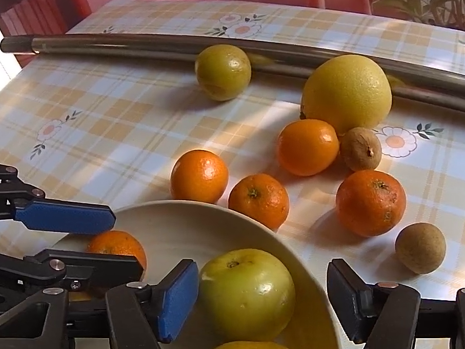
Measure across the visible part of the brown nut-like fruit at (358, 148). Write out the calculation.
Physical size ~ 2.6 cm
Edges: (340, 150), (381, 147)
Size in the image = sqrt((381 - 340)**2 + (150 - 147)**2) = 41 px
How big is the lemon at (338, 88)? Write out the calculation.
Physical size ~ 5.7 cm
Edges: (311, 74), (387, 114)
Size in the image = sqrt((387 - 311)**2 + (114 - 74)**2) = 86 px
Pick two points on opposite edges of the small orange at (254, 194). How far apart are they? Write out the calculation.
Physical size ~ 3.4 cm
Edges: (235, 185), (289, 211)
Size in the image = sqrt((289 - 235)**2 + (211 - 185)**2) = 60 px
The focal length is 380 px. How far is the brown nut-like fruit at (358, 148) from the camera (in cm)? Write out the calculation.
Distance from the camera = focal length * physical size / size in the image = 380 * 2.6 / 41 = 24.1 cm
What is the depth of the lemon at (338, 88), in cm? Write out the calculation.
Distance from the camera = focal length * physical size / size in the image = 380 * 5.7 / 86 = 25.2 cm
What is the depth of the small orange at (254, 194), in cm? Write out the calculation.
Distance from the camera = focal length * physical size / size in the image = 380 * 3.4 / 60 = 21.5 cm
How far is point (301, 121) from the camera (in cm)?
23.9
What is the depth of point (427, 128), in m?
0.259
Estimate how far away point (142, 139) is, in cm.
30.3
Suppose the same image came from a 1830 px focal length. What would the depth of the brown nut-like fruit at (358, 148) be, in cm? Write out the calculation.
Distance from the camera = focal length * physical size / size in the image = 1830 * 2.6 / 41 = 116.0 cm
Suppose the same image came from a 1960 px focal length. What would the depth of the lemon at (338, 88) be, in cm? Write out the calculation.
Distance from the camera = focal length * physical size / size in the image = 1960 * 5.7 / 86 = 129.9 cm
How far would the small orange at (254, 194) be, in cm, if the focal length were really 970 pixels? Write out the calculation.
Distance from the camera = focal length * physical size / size in the image = 970 * 3.4 / 60 = 55.0 cm
